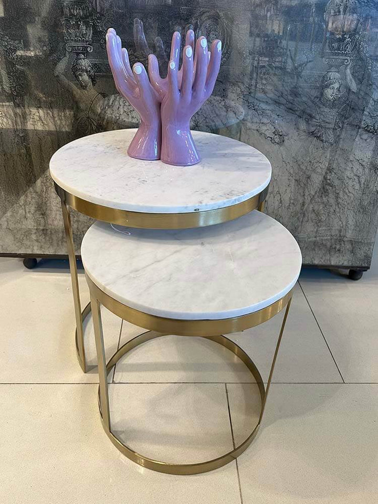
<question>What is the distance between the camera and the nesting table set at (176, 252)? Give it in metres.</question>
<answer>About 1.29 m.</answer>
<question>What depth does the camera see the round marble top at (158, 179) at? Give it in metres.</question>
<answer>About 1.35 m.</answer>
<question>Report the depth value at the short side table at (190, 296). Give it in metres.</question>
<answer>About 1.18 m.</answer>
